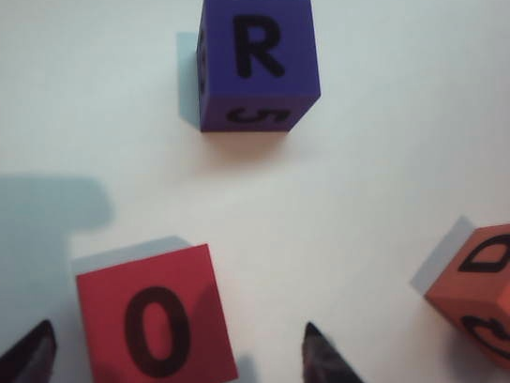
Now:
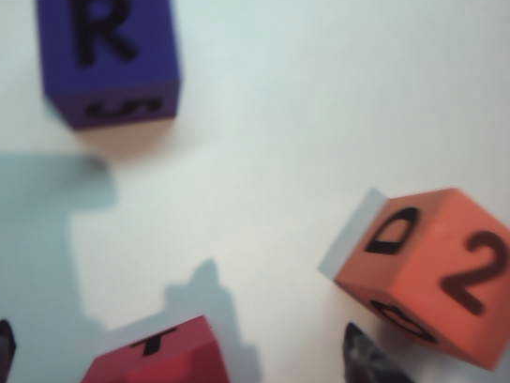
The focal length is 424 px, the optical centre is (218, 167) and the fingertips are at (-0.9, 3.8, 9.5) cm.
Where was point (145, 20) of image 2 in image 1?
[295, 47]
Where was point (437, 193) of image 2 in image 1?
out of view
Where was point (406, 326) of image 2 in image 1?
[497, 346]
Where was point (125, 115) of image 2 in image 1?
[254, 123]
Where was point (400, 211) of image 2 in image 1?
[494, 237]
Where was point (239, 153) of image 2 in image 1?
[344, 169]
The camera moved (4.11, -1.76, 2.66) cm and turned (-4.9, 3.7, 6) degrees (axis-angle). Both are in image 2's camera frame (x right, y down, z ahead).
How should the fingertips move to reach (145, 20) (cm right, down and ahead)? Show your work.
In image 1: (295, 47)
Lens distortion: small
Corrected for the turn = (295, 47) rotated by (4.9, -3.7, -6) degrees = (254, 2)
Disparity in x = 254 - 145 = 109 px
Pixels from centre = 254 - 218 = 36 px
Depth = (focal length * move right - pixels from centre * move ahead) / disparity = (424 * 4.11 - 36 * 2.66) / 109 = (1742.64 - 95.76) / 109 = 1646.88 / 109 = 15.1 cm
Right of the camera = (x - centre x) * depth / focal length = (145 - 218) * 15.1 / 424 = -2.6 cm
Down from the camera = (y - centre y) * depth / focal length = (20 - 167) * 15.1 / 424 = -5.2 cm
Offset = (right, down, depth) - fingertips = (-2.6, -5.2, 15.1) - (-0.9, 3.8, 9.5) = (-1.7, -9.0, 5.6) cm
Between the fingers? no
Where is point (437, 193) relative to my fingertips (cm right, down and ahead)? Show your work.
In image 1: out of view, so can't triangulate
Depth by eye ~ 17.4 cm
Right of the camera = (x - centre x) * depth / focal length = (437 - 218) * 17.4 / 424 = 9.0 cm
Down from the camera = (y - centre y) * depth / focal length = (193 - 167) * 17.4 / 424 = 1.1 cm
Offset = (right, down, depth) - fingertips = (9.0, 1.1, 17.4) - (-0.9, 3.8, 9.5) = (9.9, -2.7, 7.9) cm
Between the fingers? no
